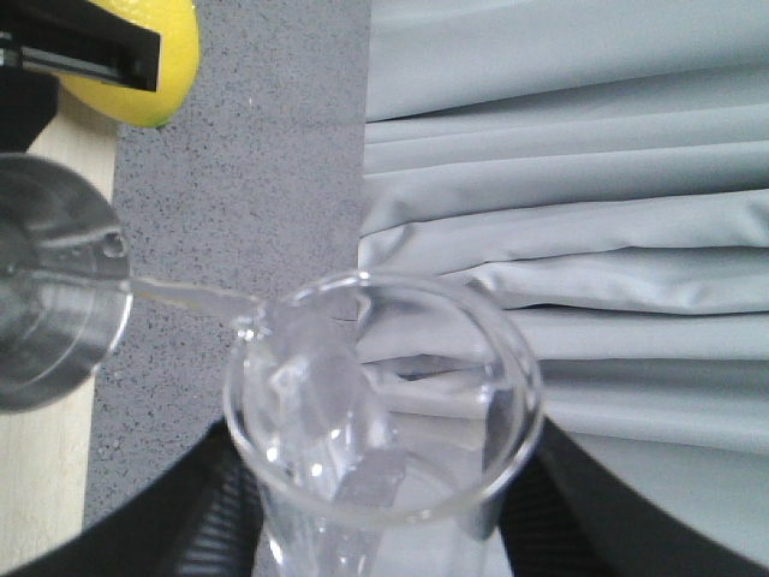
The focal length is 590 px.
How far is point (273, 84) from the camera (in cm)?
44.8
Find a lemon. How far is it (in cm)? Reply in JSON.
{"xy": [118, 102], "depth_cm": 24.1}
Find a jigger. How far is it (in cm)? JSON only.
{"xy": [60, 327], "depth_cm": 12.7}
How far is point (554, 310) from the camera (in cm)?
51.3
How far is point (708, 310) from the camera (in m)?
0.465
